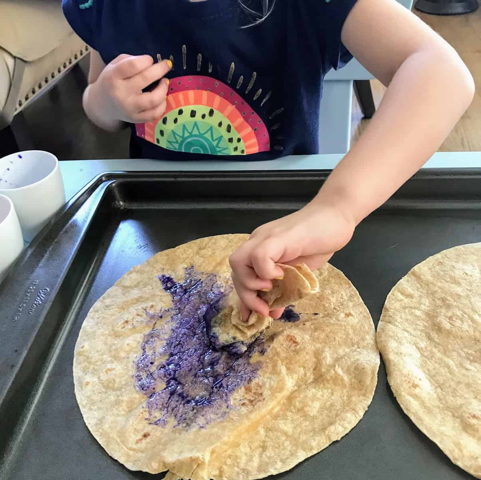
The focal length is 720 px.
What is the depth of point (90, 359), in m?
0.488
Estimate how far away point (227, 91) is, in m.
0.593
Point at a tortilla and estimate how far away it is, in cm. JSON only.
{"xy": [210, 386], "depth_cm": 46.7}
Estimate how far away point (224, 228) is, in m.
0.581
